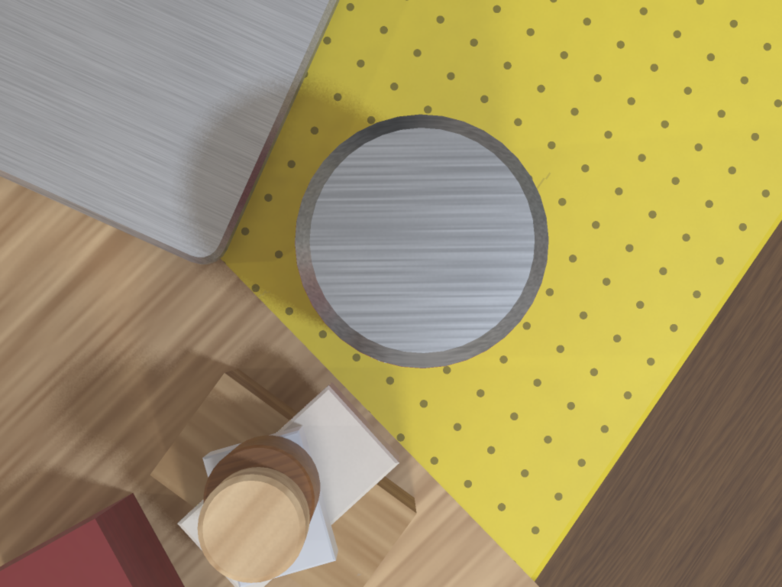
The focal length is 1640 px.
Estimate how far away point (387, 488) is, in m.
0.51
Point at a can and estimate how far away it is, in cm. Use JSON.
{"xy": [421, 241], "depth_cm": 42.2}
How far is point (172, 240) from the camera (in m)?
0.53
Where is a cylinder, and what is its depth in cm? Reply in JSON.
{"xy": [253, 525], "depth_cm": 39.3}
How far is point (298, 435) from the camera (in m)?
0.45
